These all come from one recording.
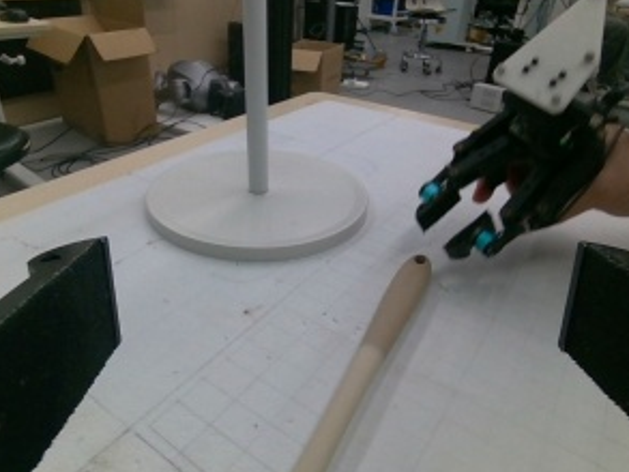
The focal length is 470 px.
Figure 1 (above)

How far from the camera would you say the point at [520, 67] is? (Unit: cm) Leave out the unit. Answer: 30.3
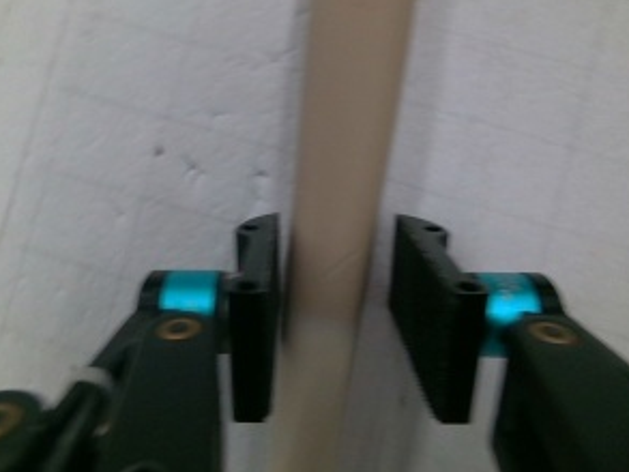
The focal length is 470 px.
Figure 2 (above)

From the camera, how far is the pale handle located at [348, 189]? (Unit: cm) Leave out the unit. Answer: 8.4
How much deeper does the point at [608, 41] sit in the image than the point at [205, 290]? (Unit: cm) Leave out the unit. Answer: 4.2
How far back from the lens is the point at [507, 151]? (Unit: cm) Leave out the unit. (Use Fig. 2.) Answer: 11.2
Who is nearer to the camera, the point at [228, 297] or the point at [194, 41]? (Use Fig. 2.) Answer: point at [228, 297]
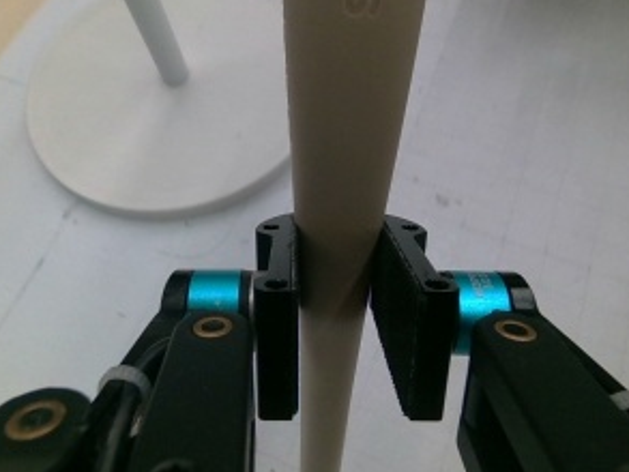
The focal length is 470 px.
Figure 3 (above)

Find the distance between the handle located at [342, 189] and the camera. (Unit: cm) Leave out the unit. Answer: 8.7
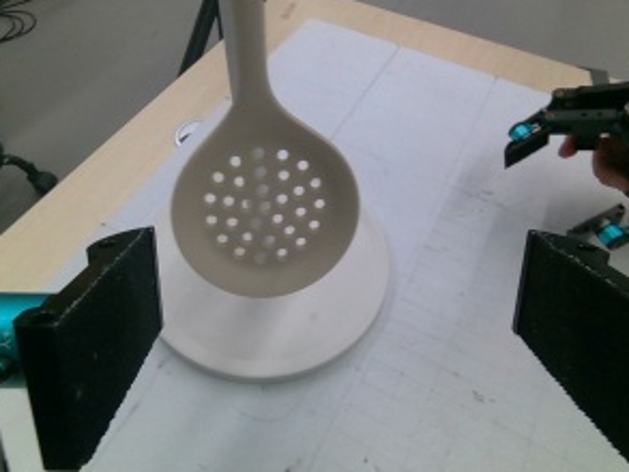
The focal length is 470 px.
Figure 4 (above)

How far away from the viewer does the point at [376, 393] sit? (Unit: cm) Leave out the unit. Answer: 34.1
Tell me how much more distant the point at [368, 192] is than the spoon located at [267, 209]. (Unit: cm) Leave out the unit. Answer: 19.6
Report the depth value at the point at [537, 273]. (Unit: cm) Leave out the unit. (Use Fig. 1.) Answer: 37.8
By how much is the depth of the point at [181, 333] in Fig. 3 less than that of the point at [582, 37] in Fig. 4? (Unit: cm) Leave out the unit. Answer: 159.8
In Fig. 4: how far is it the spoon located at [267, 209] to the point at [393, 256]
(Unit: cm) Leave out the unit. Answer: 18.5
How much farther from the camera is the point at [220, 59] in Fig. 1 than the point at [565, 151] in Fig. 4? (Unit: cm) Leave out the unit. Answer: 273.3
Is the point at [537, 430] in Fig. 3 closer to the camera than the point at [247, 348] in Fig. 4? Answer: yes
